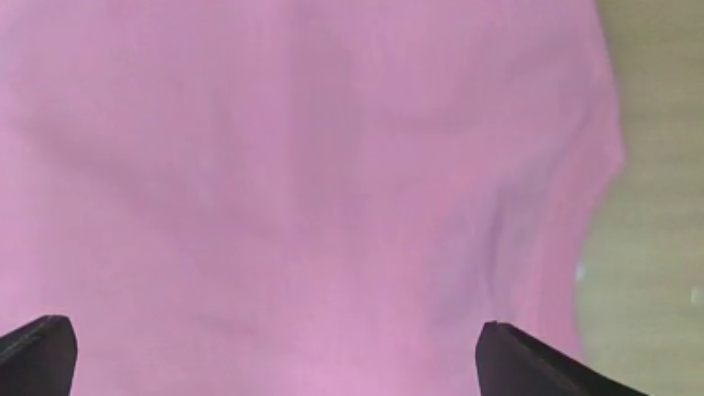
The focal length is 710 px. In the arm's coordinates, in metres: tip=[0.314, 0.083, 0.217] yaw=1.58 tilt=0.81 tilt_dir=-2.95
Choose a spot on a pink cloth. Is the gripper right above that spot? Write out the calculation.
Pink cloth: pixel (247, 96)
Going straight down, the gripper lands at: (352, 255)
Offset right in the picture ≈ -0.051 m
Offset up in the picture ≈ 0.076 m
Picture right, in the arm's axes = (cos(yaw), sin(yaw)) = (cos(1.58), sin(1.58)) = (-0.009, 1.000)
Picture up, in the arm's axes = (-sin(yaw), cos(yaw)) = (-1.000, -0.009)
Move = offset right * picture right + offset up * picture up = -0.051 * (-0.009, 1.000) + 0.076 * (-1.000, -0.009) = (-0.076, -0.052) m
New position = tip + move = (0.314, 0.083) + (-0.076, -0.052) = (0.238, 0.031) m
Distance to move = sqrt((-0.076)^2 + (-0.052)^2) = 0.092 m
Lined up (within 0.02 m)? 0.092 >= 0.02, so no
